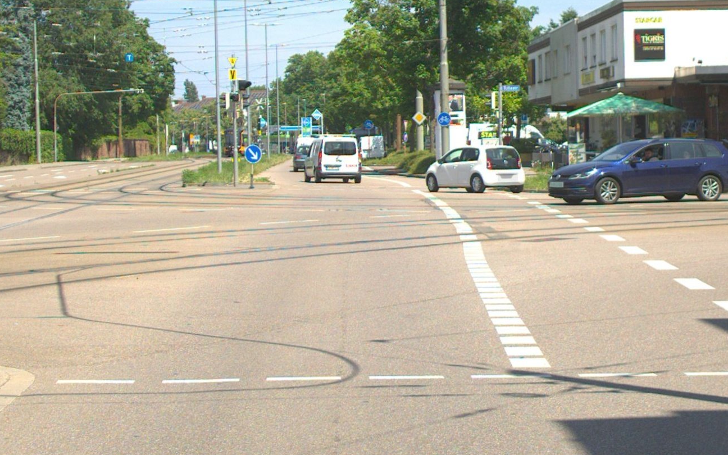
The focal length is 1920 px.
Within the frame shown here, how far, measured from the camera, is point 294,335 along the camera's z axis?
1505 centimetres

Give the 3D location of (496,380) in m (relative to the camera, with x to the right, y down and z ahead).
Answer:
(0.84, 0.97, 12.27)

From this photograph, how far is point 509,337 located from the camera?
48.5ft

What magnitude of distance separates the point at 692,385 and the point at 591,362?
1257mm

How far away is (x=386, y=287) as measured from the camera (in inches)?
782

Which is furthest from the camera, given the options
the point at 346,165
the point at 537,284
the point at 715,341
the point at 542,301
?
the point at 346,165

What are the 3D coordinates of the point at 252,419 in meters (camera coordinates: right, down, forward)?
(-0.62, 1.06, 10.71)

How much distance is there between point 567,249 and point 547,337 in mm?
11064

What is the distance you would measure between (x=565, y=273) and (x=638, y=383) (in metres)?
9.90

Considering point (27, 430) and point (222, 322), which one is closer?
point (27, 430)

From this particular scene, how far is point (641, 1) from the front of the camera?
76.6 metres

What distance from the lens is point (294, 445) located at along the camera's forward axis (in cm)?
984

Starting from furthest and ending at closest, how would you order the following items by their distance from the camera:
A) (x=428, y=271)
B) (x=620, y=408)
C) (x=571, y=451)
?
1. (x=428, y=271)
2. (x=620, y=408)
3. (x=571, y=451)

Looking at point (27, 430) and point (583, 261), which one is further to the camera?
point (583, 261)

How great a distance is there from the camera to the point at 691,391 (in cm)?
1165

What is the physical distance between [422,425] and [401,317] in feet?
19.4

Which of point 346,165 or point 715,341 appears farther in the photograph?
point 346,165

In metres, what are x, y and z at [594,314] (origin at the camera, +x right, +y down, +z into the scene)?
(1.98, 0.75, 16.59)

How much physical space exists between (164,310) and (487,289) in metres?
3.60

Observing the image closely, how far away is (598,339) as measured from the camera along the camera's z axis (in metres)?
14.6

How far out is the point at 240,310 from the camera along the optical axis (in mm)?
17344

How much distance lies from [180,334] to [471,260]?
29.2 ft

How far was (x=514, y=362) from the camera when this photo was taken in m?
13.2
